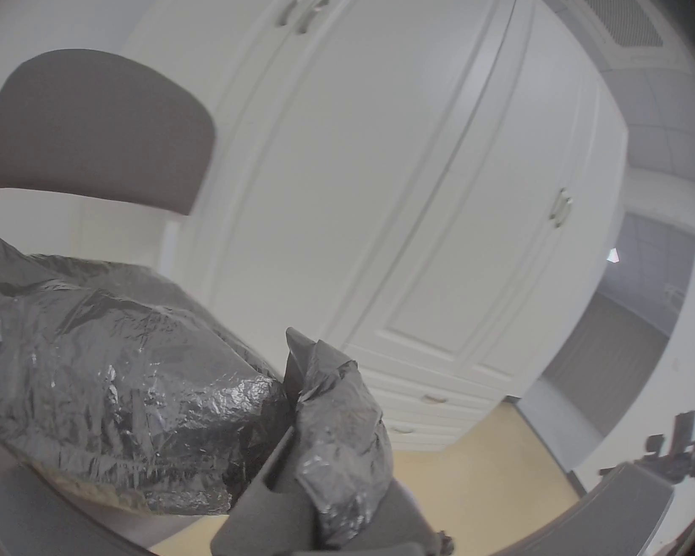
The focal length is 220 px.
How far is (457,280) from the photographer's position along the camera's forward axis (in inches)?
19.93

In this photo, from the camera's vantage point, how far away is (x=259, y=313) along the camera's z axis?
45.4 centimetres

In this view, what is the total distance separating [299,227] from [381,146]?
219 millimetres

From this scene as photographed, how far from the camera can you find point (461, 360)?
0.609m

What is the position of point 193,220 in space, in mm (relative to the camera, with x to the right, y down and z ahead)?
(-301, -120, 365)

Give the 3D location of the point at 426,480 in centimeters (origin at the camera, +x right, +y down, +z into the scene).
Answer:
(35.5, 82.1, 66.5)

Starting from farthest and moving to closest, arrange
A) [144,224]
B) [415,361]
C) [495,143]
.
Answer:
[415,361] > [495,143] > [144,224]

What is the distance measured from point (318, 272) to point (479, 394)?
2.500 feet

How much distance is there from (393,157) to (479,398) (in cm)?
86.5

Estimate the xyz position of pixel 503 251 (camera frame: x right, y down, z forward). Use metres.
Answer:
(0.400, -0.074, 0.501)

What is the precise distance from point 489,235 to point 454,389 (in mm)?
502

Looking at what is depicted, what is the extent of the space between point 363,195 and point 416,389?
573mm

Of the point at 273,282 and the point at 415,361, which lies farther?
the point at 415,361

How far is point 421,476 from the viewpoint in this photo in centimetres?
67.5

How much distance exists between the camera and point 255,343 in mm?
479

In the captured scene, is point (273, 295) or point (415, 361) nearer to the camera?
point (273, 295)

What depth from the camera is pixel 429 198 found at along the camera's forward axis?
429 millimetres

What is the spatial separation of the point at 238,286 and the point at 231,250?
79 mm

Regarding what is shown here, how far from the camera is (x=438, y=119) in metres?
0.376

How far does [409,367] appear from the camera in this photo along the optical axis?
1.896 ft

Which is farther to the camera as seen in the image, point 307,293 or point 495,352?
point 495,352

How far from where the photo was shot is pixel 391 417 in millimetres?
651

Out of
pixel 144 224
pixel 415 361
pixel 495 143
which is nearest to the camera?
pixel 144 224
